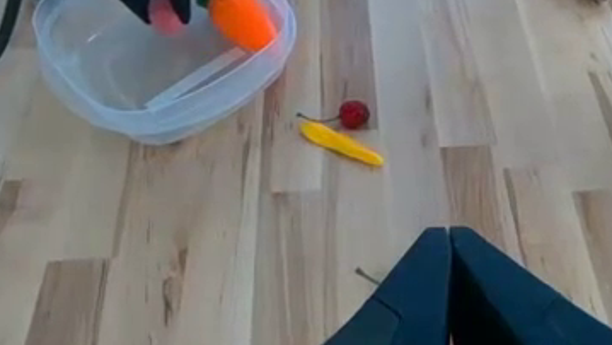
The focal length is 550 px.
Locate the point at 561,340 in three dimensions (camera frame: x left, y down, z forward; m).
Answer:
(-0.029, 0.019, 0.060)

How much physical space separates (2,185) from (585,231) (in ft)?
1.291

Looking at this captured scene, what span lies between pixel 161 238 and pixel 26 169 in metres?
0.113

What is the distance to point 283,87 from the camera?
43.6 cm

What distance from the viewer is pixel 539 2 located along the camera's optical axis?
1.526 ft

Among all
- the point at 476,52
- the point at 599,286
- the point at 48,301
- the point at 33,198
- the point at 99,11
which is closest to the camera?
the point at 599,286

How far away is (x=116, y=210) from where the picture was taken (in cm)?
39.2

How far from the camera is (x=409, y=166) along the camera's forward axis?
0.388 m

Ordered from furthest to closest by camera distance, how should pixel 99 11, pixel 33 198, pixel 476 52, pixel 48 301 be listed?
pixel 99 11
pixel 476 52
pixel 33 198
pixel 48 301

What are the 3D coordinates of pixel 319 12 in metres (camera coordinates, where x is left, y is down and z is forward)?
(-0.013, -0.137, 0.478)

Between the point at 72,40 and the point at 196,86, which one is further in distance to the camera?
the point at 72,40

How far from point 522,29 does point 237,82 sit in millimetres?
242

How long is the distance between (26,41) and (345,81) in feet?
0.846

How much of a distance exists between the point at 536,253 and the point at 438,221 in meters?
0.067

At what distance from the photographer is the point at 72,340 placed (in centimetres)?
35.0

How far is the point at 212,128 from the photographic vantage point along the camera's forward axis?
42.1 centimetres

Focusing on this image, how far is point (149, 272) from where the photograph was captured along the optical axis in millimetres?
367

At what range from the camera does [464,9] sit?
466 millimetres

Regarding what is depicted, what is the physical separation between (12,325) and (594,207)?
1.221ft

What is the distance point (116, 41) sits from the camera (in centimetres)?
47.3

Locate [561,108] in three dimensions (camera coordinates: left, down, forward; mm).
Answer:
(-197, -49, 402)

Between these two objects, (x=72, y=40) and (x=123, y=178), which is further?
(x=72, y=40)
